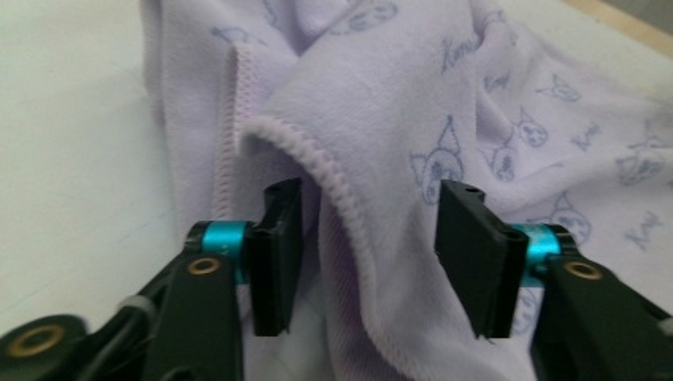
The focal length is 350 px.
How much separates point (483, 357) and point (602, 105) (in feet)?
0.646

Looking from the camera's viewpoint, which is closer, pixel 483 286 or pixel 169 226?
pixel 483 286

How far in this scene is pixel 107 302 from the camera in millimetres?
112

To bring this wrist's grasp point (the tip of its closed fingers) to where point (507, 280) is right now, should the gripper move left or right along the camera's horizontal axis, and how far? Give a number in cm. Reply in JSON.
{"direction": "right", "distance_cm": 2.5}

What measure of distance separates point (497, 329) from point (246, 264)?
0.055m

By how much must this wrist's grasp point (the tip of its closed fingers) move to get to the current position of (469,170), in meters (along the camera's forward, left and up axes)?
(0.018, -0.041, 0.015)

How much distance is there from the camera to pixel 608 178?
0.172 m

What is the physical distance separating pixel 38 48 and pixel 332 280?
194mm

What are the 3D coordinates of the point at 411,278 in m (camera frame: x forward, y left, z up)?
(0.098, -0.021, -0.025)

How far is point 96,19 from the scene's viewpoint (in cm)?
19.1

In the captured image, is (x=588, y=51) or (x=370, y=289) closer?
(x=370, y=289)

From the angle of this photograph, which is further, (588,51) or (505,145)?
(588,51)

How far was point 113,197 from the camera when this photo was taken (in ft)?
0.438

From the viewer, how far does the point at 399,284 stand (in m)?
0.095

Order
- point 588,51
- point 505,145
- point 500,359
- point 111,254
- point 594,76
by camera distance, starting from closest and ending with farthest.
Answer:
point 500,359 < point 111,254 < point 505,145 < point 594,76 < point 588,51

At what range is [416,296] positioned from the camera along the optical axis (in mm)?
97

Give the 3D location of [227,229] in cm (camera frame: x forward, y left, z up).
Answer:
(7.6, 2.4, -0.9)

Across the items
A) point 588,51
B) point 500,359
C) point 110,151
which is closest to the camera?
point 500,359

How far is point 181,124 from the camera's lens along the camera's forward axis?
0.358 feet

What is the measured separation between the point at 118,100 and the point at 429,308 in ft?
0.532

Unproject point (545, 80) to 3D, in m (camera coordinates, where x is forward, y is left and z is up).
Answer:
(0.219, -0.134, 0.071)

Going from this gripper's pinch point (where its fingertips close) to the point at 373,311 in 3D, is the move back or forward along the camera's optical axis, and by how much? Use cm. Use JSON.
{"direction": "back", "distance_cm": 2.8}

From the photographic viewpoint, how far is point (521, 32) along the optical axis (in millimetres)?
228

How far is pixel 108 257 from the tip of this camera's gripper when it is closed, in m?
0.092

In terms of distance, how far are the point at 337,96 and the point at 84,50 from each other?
16.8 centimetres

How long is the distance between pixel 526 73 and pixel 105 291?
0.795ft

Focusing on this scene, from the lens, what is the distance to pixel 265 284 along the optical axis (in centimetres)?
7.1
